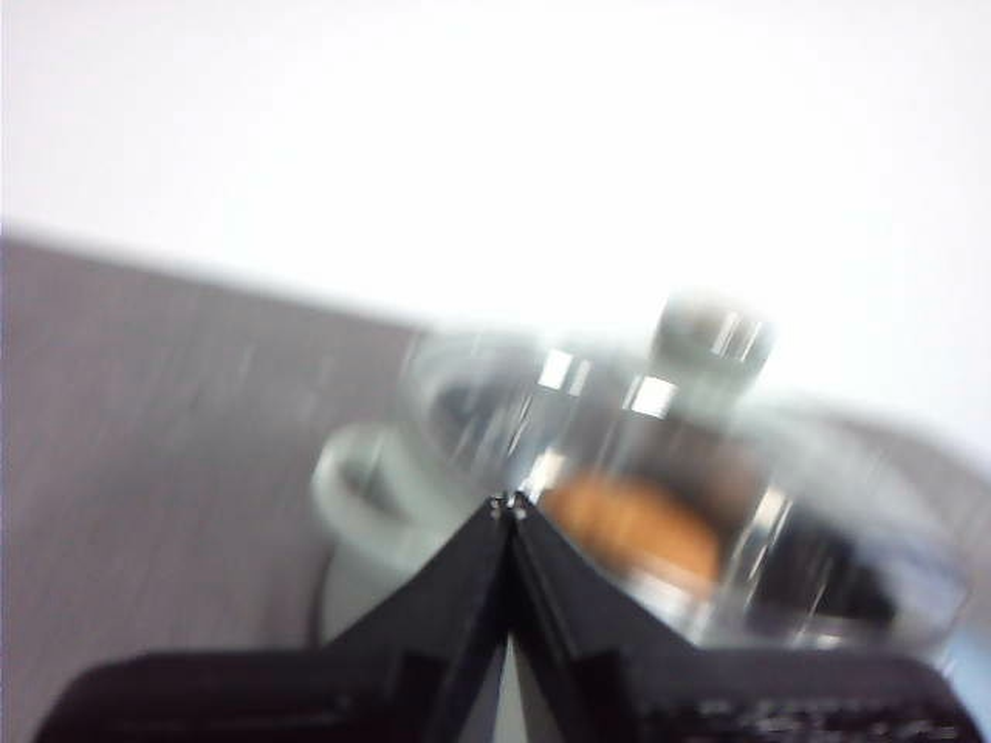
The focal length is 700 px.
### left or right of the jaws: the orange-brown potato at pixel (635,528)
Right

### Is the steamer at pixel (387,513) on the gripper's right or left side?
Left

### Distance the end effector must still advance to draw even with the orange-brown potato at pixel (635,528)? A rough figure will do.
Approximately 7 inches

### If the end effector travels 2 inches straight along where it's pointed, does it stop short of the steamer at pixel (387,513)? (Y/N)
Y

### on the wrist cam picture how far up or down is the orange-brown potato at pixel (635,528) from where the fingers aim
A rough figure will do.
5 inches down

